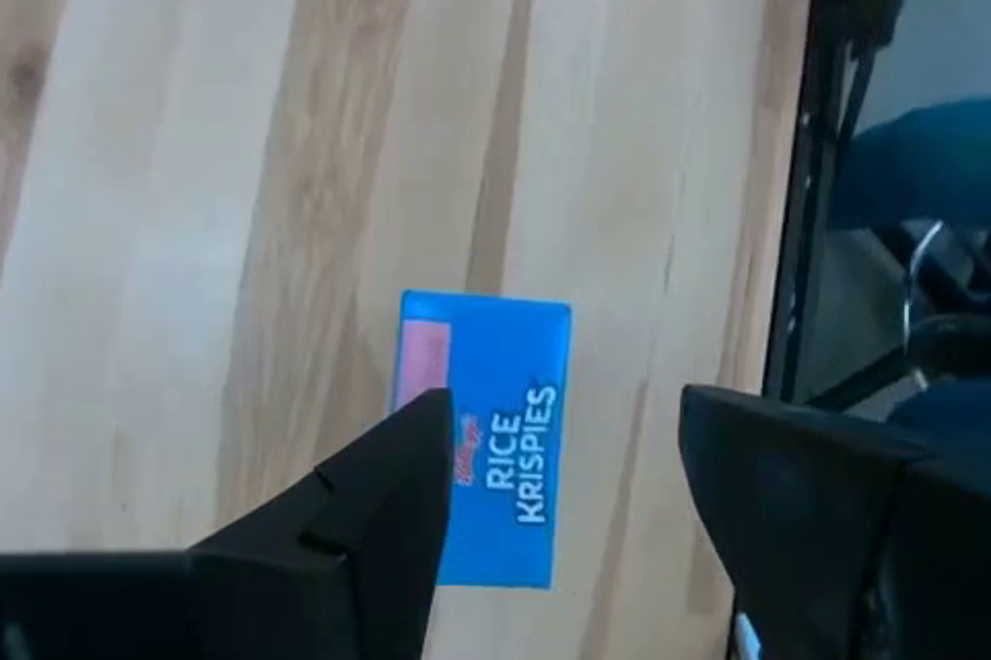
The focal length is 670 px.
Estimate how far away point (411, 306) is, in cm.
15.8
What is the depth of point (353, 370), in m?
0.274
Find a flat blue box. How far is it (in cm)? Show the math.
Position in the image: (487, 438)
Opposite edges: (464, 584), (488, 296)
Span in the image = √((488 - 464)² + (584 - 296)²) = 289 px
True span ≈ 6.8 cm
Depth = focal length × true span / span in the image = 670 × 6.8 / 289 = 15.8 cm
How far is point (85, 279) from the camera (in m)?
0.256
